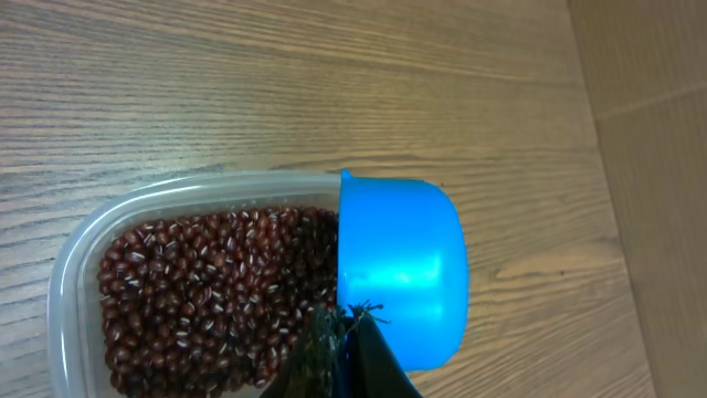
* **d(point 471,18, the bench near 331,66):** 197 mm
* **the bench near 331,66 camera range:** 290 mm
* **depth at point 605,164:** 477 mm
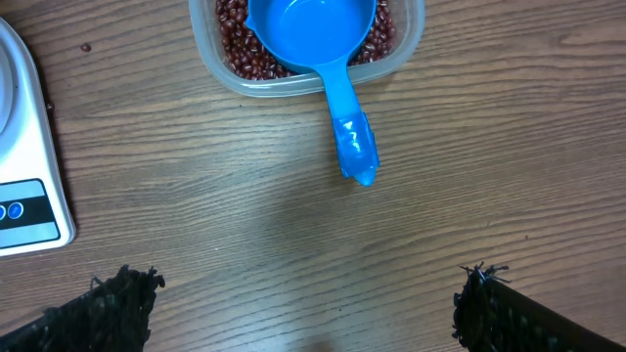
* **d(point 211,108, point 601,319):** 446 mm
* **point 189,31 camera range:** 280 mm
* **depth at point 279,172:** 294 mm
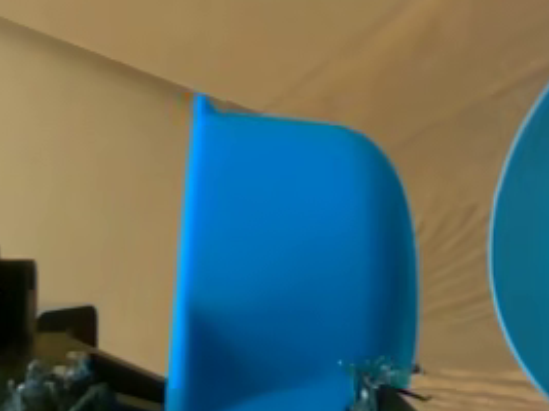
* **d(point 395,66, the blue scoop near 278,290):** 578 mm
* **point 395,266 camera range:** 137 mm
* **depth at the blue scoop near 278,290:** 128 mm
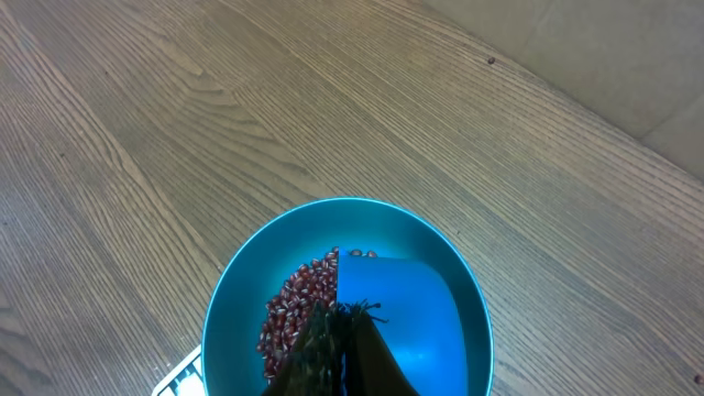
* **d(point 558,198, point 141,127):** 434 mm
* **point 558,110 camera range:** 366 mm
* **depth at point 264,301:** 260 mm
